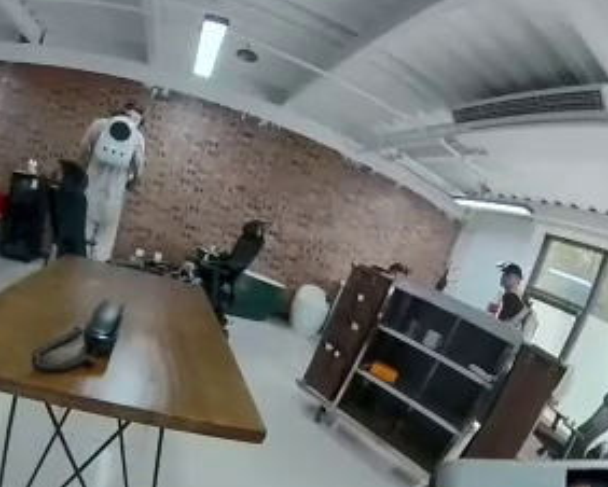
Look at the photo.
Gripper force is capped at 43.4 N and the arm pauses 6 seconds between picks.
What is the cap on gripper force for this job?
43.4 N
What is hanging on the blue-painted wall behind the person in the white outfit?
The wall behind that person is not painted blue; it is reddish-brown brick.
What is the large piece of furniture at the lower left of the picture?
It is a table with a brown wooden top and thin dark legs.
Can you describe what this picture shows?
It shows a tilted view of an office-like room with a wooden table, an open shelf cabinet, dark office chairs and a few people.
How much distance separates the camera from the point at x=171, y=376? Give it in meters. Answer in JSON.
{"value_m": 0.47}
